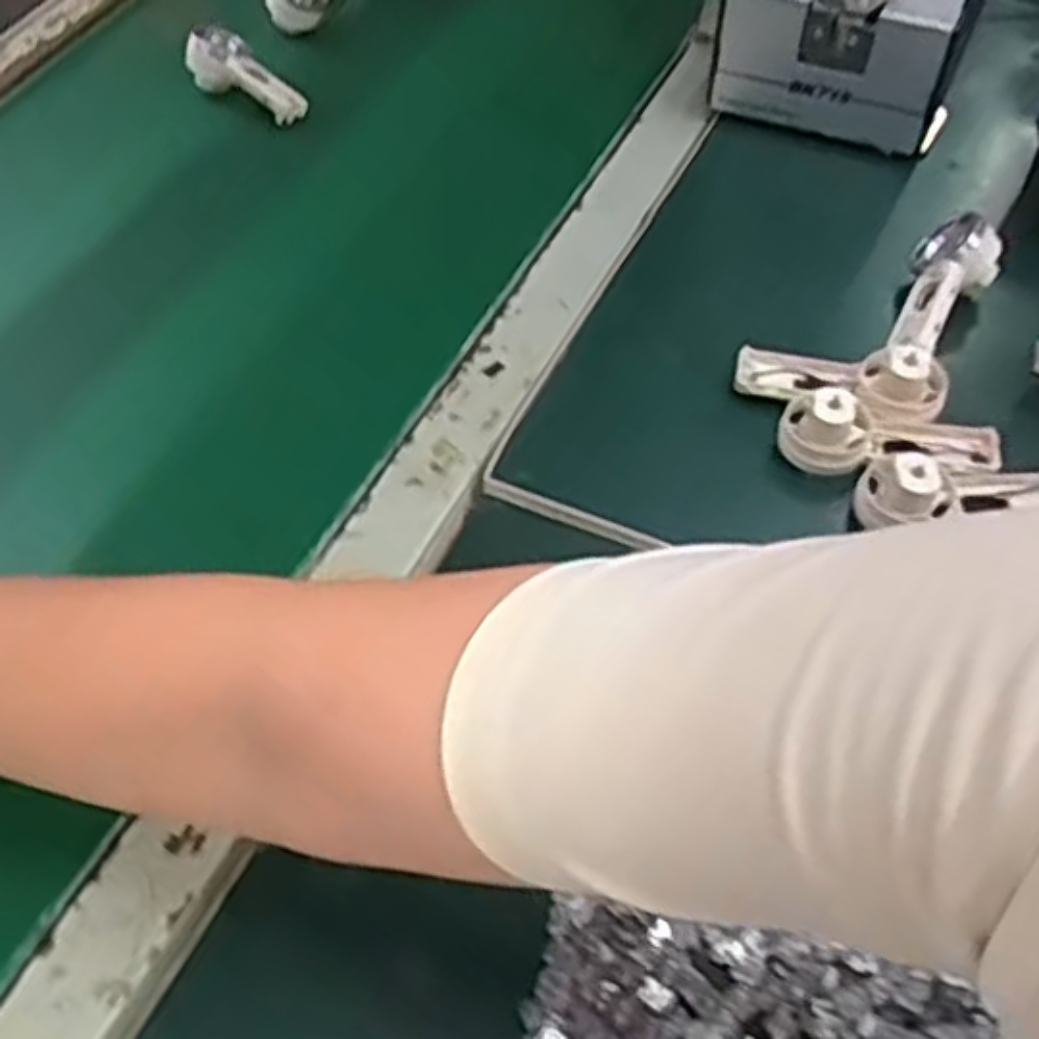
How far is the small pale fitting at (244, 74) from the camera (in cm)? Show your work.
Edge pixels: (184, 48), (309, 104)
True size ≈ 9.0 cm
Size in the image = √((309 − 184)² + (104 − 48)²) = 137 px
Focal length ≈ 1140 px
Depth = focal length × true size ÷ size in the image = 1140 × 9.0 ÷ 137 = 74.9 cm
